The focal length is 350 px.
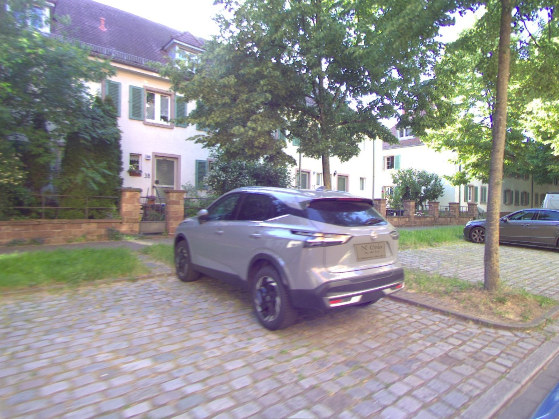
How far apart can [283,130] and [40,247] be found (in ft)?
22.3

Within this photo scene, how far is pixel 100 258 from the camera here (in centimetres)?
643

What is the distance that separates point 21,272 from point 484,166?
2121 centimetres

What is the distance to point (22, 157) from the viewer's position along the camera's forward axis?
1024 cm

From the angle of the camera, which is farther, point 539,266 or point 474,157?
point 474,157

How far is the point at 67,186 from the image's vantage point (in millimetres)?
10222

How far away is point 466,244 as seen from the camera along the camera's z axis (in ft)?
39.2

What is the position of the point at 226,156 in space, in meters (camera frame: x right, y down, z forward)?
(-1.49, -1.47, 9.95)

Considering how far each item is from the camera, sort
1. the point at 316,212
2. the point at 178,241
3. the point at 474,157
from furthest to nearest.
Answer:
the point at 474,157 → the point at 178,241 → the point at 316,212

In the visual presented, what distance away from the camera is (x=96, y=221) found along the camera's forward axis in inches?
411

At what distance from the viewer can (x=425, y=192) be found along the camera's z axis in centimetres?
2630

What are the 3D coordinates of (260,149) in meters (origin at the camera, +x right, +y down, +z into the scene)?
(-0.46, -1.44, 8.74)

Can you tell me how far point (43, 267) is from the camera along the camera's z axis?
19.4 feet

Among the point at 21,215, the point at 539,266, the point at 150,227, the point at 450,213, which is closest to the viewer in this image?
the point at 539,266

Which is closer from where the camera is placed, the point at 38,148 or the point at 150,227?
the point at 38,148

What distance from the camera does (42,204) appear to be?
34.6 ft

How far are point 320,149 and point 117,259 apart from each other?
625 cm

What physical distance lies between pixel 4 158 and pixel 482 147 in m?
20.5

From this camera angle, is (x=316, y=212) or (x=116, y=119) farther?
(x=116, y=119)

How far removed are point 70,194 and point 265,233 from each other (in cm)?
848

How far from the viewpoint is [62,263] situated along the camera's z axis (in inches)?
249

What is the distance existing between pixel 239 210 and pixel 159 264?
293 cm

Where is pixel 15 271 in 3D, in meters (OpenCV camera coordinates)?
(-4.19, 0.95, 5.73)
